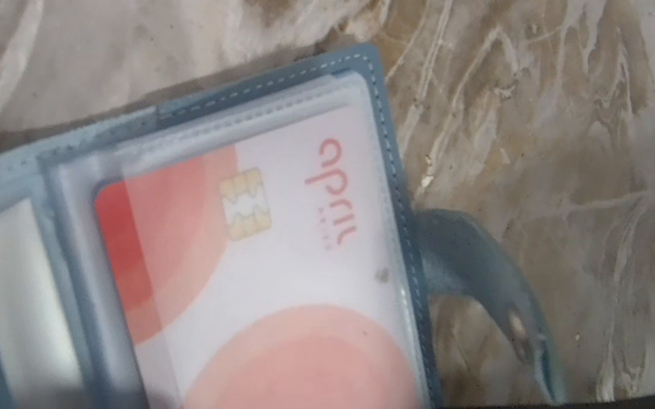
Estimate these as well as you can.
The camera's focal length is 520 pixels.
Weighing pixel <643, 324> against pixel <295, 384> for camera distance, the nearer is pixel <295, 384>.
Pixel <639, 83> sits 22.9 cm from the camera.
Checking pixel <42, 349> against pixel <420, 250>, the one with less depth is pixel <42, 349>.
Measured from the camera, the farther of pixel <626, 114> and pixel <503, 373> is pixel <626, 114>.
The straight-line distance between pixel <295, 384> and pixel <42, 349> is 5.0 cm.
